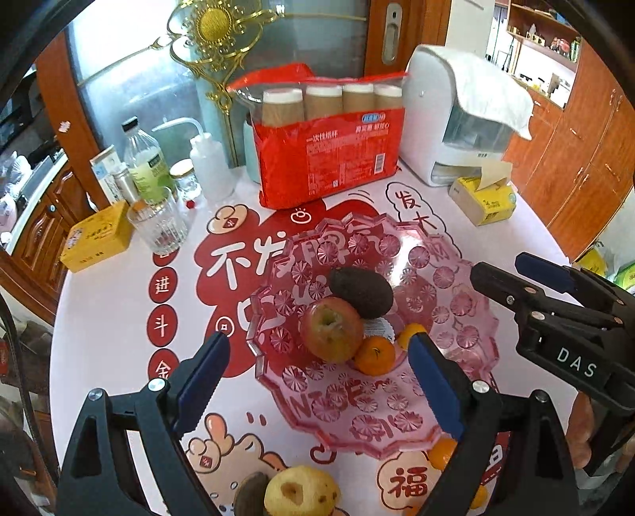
1. What's the red apple's width (mm)? Format: JSON
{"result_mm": 64}
2. What's the range from the camera to the red apple (mm)? Format: JSON
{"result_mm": 221}
3. Which of the white appliance and the dark avocado is at the greater distance from the camera? Format: JSON
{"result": "white appliance"}
4. The yellow tissue box — depth (mm)? Format: JSON
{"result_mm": 372}
